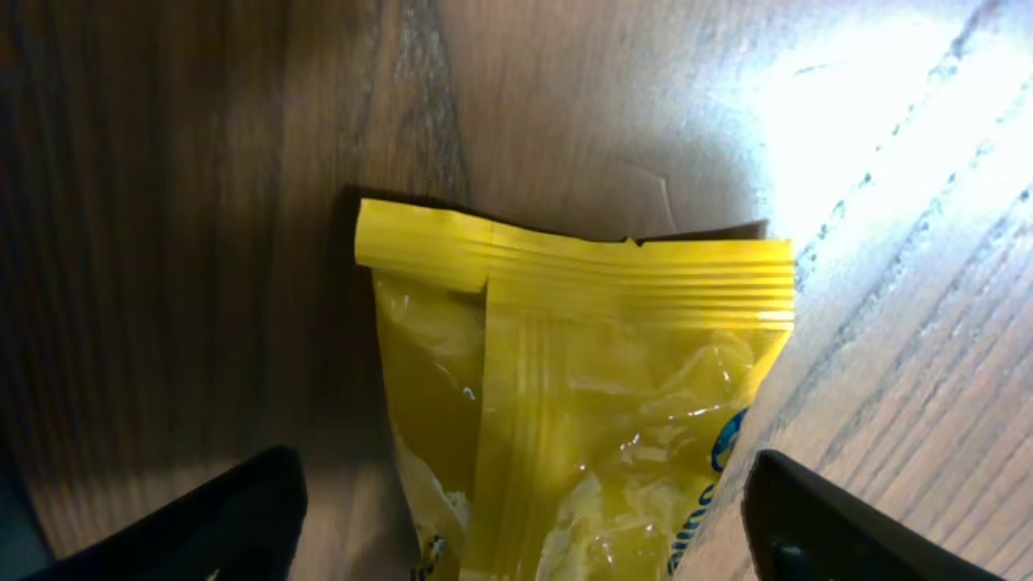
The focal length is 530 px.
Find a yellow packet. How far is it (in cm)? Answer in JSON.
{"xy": [633, 336], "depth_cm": 7.5}
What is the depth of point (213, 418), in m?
0.099
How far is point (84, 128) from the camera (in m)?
0.075
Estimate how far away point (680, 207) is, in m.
0.078
